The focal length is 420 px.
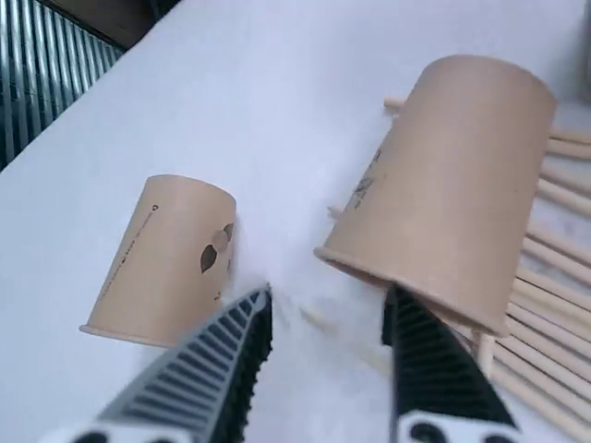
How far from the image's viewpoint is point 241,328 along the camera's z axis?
109mm

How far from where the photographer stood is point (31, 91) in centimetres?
70.4

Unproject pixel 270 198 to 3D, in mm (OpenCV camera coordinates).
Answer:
(-16, -14, 247)

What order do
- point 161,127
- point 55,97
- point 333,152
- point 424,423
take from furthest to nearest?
point 55,97 > point 161,127 > point 333,152 > point 424,423

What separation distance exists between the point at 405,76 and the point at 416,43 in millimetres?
18

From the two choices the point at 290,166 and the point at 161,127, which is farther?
the point at 161,127

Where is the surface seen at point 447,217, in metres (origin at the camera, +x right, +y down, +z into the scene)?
(0.044, -0.001, 0.123)

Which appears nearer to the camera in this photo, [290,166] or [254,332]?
[254,332]

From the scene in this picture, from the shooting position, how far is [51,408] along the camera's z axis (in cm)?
30.6

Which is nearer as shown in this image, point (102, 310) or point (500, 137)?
point (500, 137)

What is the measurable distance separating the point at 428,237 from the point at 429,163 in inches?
0.95

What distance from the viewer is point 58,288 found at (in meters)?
0.330

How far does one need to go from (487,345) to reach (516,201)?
0.243 ft

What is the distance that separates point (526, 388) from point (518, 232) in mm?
77

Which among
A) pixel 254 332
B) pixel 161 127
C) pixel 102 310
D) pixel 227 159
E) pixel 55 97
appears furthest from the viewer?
pixel 55 97

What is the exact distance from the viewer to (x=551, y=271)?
16.9cm

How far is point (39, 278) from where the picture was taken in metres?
0.345

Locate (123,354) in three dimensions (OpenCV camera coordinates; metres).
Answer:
(-0.116, 0.089, 0.281)

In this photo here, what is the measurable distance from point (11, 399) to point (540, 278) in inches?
15.08

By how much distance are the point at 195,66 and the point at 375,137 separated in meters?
0.158

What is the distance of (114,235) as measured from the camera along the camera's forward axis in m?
0.310

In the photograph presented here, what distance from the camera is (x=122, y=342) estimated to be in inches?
11.16

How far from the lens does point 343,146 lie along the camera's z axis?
23.0cm
